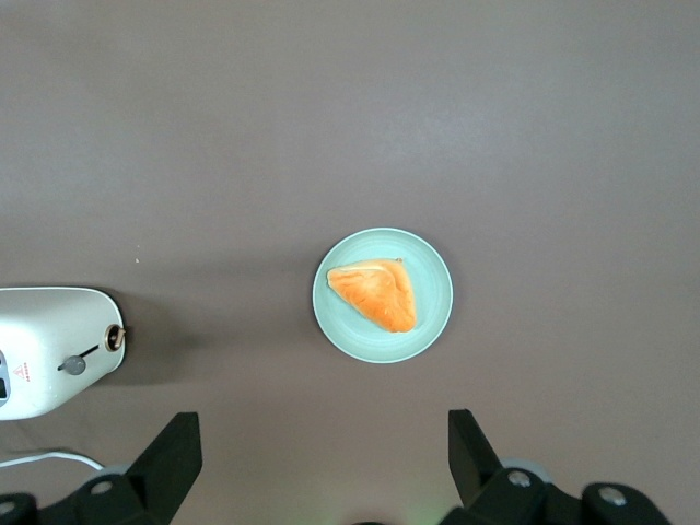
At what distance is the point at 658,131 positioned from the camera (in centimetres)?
58.0

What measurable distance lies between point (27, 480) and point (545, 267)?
0.899 m

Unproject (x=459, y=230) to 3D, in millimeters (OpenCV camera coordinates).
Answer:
(152, -48, 609)

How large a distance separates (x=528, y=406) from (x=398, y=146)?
44.5cm

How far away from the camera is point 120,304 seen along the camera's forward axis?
2.095ft

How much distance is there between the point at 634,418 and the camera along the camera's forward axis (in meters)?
0.654

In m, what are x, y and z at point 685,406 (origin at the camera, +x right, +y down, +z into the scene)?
(0.513, 0.222, 0.649)

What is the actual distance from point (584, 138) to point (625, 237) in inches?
6.16

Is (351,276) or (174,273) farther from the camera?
(174,273)

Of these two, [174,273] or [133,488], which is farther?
[174,273]

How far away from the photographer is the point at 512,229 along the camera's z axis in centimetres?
60.8

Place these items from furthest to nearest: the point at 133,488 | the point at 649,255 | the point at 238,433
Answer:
the point at 238,433 > the point at 649,255 > the point at 133,488

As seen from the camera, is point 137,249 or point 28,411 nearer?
point 28,411

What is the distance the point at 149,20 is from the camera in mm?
570

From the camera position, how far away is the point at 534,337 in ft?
2.082

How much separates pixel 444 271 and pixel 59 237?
571 millimetres

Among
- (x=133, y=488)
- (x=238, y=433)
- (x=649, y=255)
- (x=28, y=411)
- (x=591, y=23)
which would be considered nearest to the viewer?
(x=133, y=488)

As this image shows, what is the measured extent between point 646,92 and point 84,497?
2.374ft

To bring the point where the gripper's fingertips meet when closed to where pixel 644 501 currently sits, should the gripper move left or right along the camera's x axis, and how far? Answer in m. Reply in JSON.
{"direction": "right", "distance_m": 0.070}

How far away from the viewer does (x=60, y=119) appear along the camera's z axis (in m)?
0.594

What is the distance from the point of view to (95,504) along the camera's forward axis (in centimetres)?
8.8

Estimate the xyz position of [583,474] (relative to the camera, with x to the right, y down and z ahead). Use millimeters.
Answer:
(368, 340, 672)

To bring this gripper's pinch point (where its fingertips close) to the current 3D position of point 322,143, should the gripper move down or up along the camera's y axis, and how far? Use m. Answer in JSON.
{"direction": "up", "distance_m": 0.221}

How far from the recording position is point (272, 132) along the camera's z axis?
0.591 m

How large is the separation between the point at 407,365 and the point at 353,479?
0.703 ft

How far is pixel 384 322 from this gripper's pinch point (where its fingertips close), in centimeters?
44.7

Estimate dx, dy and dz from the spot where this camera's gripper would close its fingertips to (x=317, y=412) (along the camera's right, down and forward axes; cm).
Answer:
(-4.9, 18.2, 50.7)
